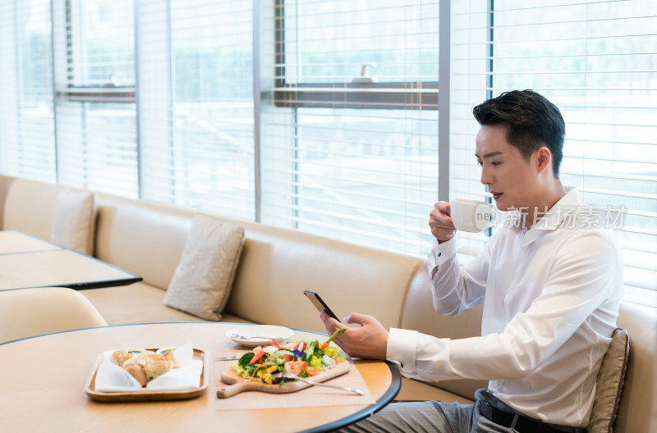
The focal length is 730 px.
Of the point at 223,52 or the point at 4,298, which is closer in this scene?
the point at 4,298

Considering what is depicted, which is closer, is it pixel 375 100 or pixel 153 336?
pixel 153 336

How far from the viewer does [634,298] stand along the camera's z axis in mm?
2154

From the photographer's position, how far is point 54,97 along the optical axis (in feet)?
17.9

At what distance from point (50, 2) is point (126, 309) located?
3134 millimetres

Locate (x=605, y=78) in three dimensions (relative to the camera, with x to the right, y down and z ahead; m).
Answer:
(0.82, -0.41, 2.17)

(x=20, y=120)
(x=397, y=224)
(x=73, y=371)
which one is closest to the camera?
(x=73, y=371)

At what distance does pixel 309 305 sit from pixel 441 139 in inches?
30.8

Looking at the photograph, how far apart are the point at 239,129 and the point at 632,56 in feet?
6.88

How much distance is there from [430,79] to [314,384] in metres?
1.62

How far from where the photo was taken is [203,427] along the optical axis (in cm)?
124

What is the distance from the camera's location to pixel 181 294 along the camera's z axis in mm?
3244

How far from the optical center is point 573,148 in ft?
7.57

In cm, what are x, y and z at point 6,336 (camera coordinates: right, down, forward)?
(-90, 34, 205)

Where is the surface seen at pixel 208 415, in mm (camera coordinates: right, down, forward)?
(-212, 351, 1289)

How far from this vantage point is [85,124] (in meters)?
5.26

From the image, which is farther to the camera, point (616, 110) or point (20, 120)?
point (20, 120)

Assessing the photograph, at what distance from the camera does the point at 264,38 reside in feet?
11.5

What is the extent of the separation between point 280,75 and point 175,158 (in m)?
1.05

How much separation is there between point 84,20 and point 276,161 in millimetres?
2461

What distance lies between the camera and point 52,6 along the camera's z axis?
539cm

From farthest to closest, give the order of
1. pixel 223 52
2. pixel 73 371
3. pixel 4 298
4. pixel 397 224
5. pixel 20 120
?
1. pixel 20 120
2. pixel 223 52
3. pixel 397 224
4. pixel 4 298
5. pixel 73 371

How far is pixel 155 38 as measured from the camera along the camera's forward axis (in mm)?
4305
